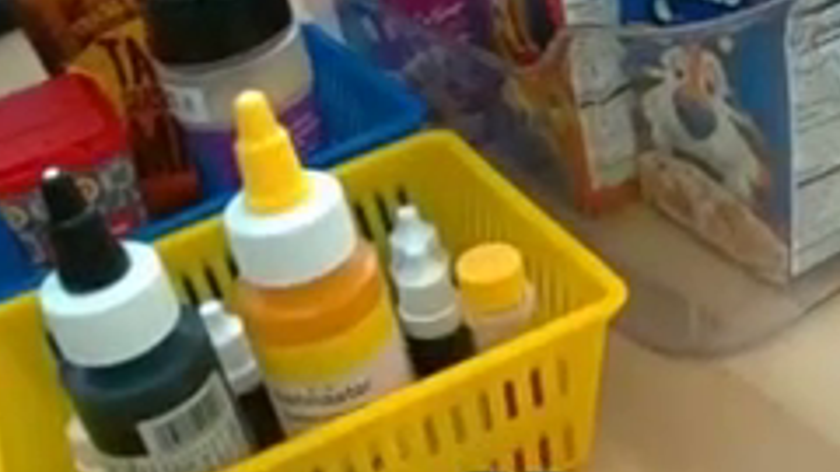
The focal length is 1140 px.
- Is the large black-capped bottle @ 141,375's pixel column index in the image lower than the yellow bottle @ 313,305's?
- Yes
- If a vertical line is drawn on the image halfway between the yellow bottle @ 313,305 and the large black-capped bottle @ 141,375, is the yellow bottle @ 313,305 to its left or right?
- Right
